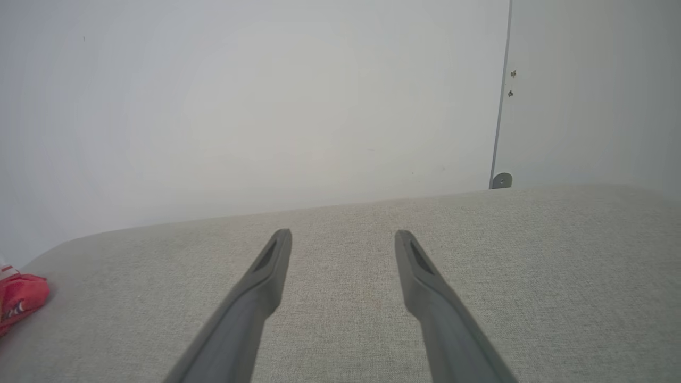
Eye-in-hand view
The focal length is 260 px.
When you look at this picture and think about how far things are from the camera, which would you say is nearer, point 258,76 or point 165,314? point 165,314
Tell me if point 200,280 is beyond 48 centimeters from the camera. no
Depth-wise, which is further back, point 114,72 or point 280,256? point 114,72
